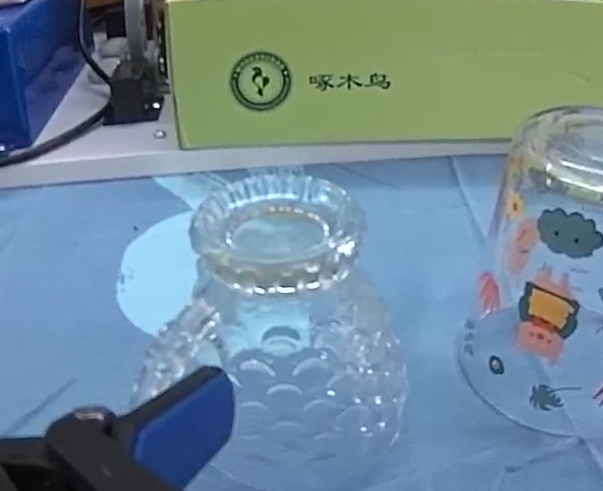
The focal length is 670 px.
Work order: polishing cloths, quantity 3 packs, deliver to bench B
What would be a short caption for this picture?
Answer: Two clear glass vessels on a blue surface
Identify the one closer to the camera: the green cardboard box @ x=405, y=81 or the spot at x=87, y=466.
Answer: The spot at x=87, y=466.
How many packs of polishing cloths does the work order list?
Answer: The work order lists 3 packs of polishing cloths.
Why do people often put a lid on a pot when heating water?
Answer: A lid keeps heat and steam in, so the water boils sooner.
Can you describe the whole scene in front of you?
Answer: A clear, textured glass vessel with a fluted rim stands on a light blue surface, with an upside-down clear glass decorated with cartoon prints to its right. Behind them is a yellow-green box with a round black logo and Chinese characters, and there is a blue object and a black cable at the upper left. Part of a black and blue gripper shows at the lower left.
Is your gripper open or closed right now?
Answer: I can't tell for sure, because only one blue-tipped finger of it is in view.
